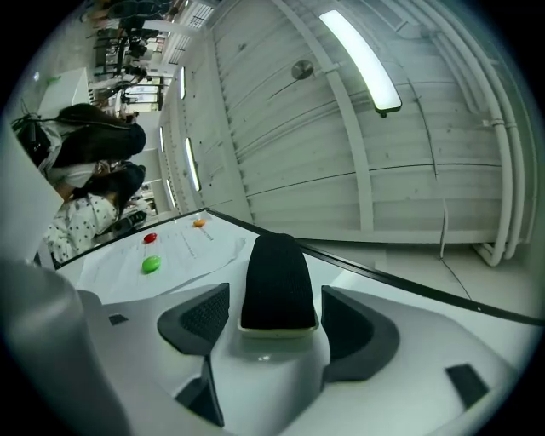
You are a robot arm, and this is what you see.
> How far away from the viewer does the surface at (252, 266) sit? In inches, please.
4.3in
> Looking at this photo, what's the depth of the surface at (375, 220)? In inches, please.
40.2in
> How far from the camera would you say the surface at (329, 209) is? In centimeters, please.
129.3cm
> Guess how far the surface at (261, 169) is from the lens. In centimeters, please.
172.2cm
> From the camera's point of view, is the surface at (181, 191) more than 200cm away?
Yes
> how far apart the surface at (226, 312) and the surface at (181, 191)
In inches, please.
217.6in
